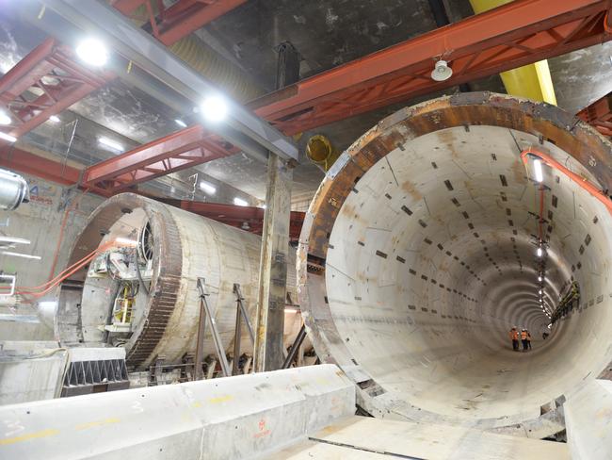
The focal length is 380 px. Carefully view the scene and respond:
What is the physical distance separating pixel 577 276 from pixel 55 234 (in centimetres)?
1241

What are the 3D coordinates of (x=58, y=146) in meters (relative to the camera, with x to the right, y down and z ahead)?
(-7.27, -2.45, 11.18)

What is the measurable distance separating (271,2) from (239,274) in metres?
5.02

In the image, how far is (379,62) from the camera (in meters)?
5.30

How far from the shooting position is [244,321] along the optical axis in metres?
7.72

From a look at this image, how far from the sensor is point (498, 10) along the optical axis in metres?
4.49

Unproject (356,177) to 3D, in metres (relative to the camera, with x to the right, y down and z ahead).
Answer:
(0.60, -0.63, 4.56)

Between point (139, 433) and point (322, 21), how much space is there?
731cm

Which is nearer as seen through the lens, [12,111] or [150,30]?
[150,30]

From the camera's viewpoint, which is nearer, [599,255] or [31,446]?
[31,446]

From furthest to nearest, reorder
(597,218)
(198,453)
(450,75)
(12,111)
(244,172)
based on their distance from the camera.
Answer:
(244,172) > (12,111) > (450,75) > (597,218) > (198,453)

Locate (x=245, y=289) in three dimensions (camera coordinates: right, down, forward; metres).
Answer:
(-1.20, 1.18, 7.50)

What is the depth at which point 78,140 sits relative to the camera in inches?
458

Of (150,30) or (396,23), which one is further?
(396,23)

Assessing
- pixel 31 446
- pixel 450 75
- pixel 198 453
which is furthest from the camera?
pixel 450 75

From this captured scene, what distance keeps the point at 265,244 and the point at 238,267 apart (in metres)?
1.15

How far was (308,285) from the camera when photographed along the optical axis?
4.20m

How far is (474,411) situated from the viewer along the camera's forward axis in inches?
148

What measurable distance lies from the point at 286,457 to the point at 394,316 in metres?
3.86

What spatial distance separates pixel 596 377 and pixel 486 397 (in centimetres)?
215

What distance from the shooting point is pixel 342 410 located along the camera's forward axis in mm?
3404

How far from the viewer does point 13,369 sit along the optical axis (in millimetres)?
4270

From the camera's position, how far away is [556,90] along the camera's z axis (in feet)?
28.5
